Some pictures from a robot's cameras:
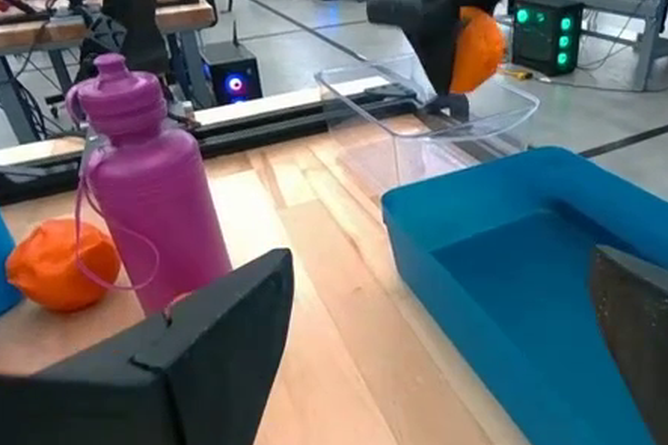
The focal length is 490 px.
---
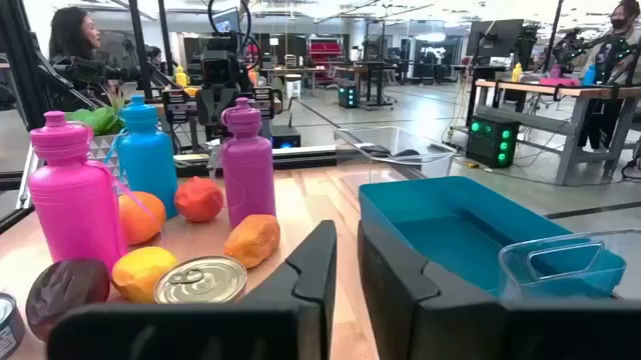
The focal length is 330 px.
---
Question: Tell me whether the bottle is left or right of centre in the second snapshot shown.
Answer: left

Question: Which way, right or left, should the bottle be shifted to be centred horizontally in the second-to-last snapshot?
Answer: right

